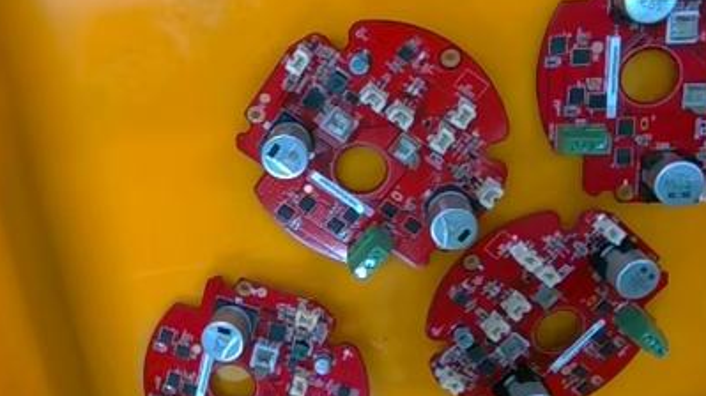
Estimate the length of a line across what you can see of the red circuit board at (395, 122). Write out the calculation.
True span ≈ 9.0 cm
Opposite edges: (279, 221), (471, 59)
Apparent span = sqrt((471 - 279)^2 + (221 - 59)^2) = 251 px
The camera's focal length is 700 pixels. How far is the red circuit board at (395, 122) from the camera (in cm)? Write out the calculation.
Distance = focal length * true span / apparent span = 700 * 9.0 / 251 = 25.1 cm
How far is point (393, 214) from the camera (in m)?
0.25
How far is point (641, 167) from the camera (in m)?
0.25
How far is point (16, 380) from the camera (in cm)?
23.4
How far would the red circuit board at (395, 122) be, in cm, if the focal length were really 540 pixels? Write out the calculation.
Distance = focal length * true span / apparent span = 540 * 9.0 / 251 = 19.4 cm
